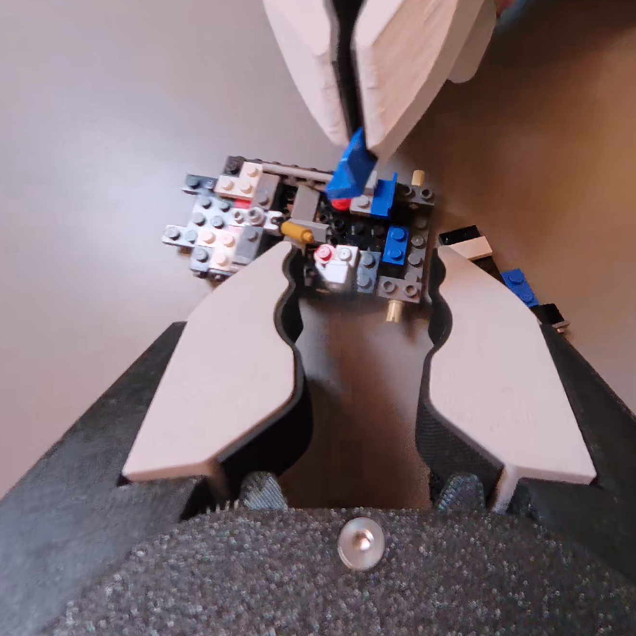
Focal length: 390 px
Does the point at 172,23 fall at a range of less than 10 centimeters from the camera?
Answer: no
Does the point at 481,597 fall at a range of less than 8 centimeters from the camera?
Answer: yes
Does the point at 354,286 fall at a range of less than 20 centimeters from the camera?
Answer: yes
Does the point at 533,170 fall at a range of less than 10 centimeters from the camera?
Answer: no
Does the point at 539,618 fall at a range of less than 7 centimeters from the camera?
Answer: yes
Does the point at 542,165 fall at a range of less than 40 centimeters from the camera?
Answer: yes
